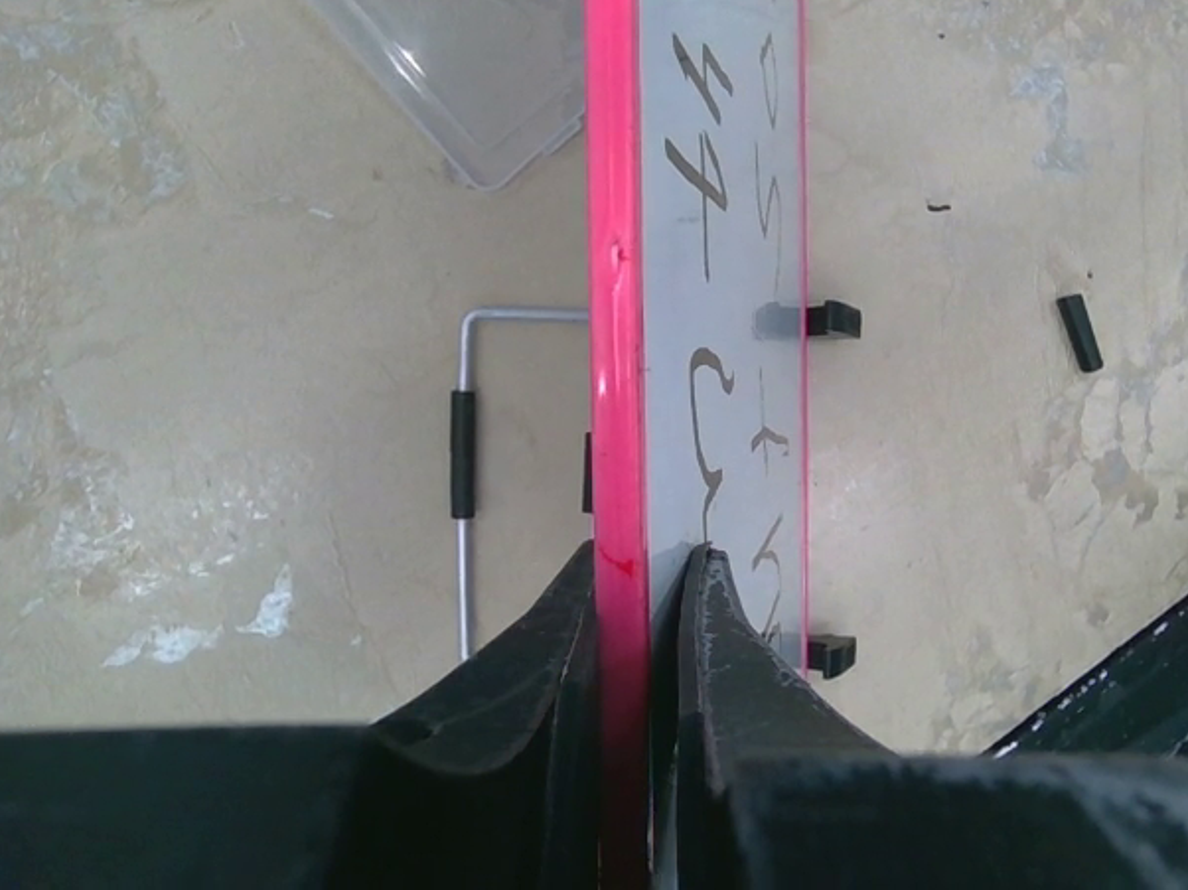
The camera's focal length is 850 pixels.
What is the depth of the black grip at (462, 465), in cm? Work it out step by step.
Actual size ≈ 5.2 cm
Edge pixels: (462, 391), (462, 518)
Size in the image = 518 − 391 = 127 px
Distance from the camera = focal length × actual size / size in the image = 850 × 5.2 / 127 = 34.8 cm
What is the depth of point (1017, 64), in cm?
42.0
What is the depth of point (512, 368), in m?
0.358
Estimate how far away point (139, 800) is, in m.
0.033
